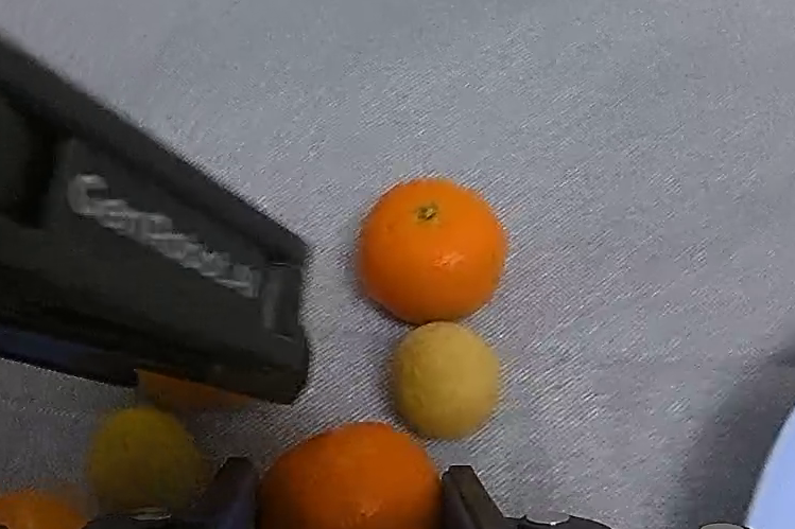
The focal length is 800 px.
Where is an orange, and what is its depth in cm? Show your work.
Position in the image: (432, 247)
Edges: (365, 219), (496, 285)
Size in pixels = sqrt((496 - 365)**2 + (285 - 219)**2) = 147 px
Actual size ~ 3.8 cm
Depth = focal length * actual size / size in pixels = 800 * 3.8 / 147 = 20.7 cm
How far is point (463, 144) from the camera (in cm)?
24.2
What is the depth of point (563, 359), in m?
0.20
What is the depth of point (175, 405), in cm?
19.2
